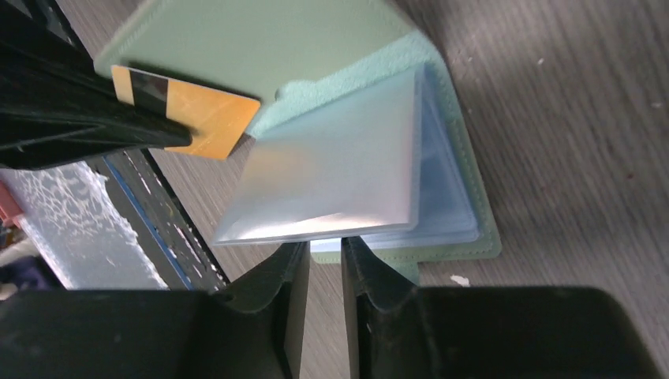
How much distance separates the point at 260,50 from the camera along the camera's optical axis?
0.427 ft

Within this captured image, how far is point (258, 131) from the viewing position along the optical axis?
0.574 feet

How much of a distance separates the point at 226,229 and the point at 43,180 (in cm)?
43.2

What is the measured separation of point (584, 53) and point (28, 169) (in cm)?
22.3

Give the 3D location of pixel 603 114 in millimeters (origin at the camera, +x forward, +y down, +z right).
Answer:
(103, -24, 83)

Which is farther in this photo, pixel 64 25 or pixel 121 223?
pixel 121 223

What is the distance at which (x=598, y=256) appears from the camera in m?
0.120

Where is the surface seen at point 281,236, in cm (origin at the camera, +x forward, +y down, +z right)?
(12.0, 1.5, -1.7)

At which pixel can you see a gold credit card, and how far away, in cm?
[192,114], 15.6 cm

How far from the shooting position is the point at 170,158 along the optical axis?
0.816 feet

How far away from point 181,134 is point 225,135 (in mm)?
22

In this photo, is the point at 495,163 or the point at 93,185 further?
the point at 93,185

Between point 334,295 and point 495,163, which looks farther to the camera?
point 334,295

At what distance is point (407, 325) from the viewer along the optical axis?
0.041 m

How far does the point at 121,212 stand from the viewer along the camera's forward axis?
1.098 ft

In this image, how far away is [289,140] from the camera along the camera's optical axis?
155 mm

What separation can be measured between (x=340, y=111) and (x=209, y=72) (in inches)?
2.15

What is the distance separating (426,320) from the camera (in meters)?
0.034
